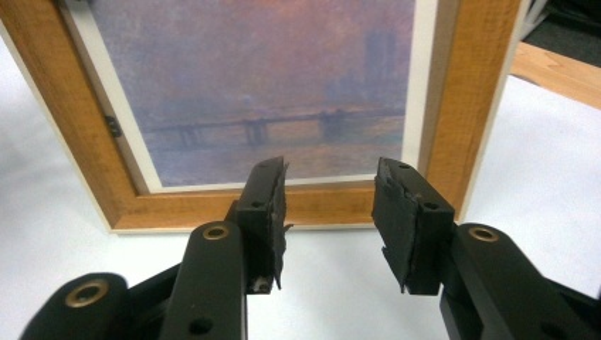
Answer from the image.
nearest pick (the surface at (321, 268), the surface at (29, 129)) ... the surface at (321, 268)
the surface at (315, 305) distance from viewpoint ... 19.3 cm
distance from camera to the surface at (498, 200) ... 22.7 cm
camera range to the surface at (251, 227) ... 7.6 cm
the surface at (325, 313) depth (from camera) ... 19.0 cm
